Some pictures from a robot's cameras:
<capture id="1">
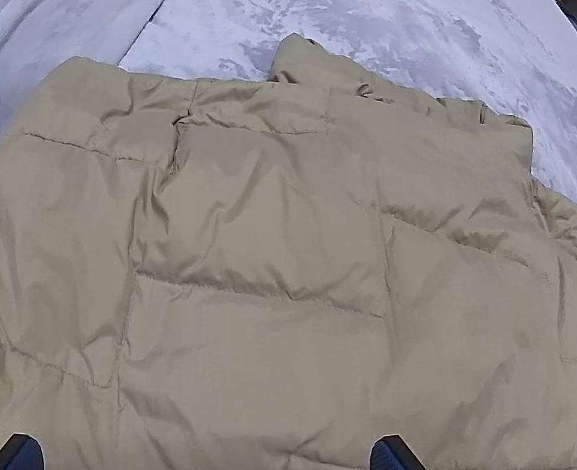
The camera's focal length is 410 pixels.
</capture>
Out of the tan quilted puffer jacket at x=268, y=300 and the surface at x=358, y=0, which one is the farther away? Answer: surface at x=358, y=0
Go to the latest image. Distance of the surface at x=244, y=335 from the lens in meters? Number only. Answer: 0.18
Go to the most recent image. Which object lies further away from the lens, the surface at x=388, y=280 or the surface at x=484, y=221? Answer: surface at x=484, y=221
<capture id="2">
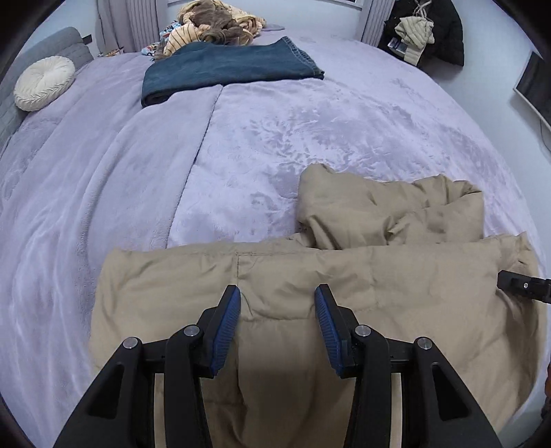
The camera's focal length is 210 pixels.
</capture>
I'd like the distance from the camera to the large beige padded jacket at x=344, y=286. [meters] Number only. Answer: 0.12
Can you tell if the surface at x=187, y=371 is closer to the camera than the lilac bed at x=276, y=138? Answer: yes
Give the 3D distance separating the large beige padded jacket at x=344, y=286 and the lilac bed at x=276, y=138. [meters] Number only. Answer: 0.24
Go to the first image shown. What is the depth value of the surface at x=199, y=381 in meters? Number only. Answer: 0.16
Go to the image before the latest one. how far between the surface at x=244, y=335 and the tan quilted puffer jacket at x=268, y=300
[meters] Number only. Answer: 0.02
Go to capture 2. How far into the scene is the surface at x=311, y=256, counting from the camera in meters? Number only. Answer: 0.13
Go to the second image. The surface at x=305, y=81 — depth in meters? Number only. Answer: 0.39
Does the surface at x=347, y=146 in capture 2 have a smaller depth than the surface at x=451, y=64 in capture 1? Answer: yes
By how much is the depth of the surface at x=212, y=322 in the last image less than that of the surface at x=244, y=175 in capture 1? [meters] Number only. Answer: 0.13
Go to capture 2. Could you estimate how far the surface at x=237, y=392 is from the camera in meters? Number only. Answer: 0.09
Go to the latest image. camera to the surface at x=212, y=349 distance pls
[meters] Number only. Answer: 0.07
